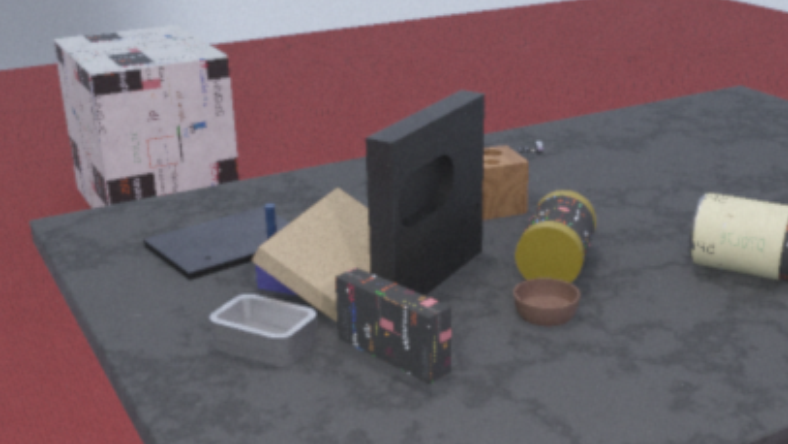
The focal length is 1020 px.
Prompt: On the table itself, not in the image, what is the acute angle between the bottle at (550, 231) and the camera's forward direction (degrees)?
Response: 19°

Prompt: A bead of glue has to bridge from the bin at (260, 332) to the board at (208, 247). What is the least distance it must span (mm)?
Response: 113 mm

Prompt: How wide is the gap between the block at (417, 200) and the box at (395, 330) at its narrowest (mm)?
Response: 32 mm

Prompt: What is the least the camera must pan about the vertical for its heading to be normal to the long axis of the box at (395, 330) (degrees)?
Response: 45°

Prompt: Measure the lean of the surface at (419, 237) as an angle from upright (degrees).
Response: 1°

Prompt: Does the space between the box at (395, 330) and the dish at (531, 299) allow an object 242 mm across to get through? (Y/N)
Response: N

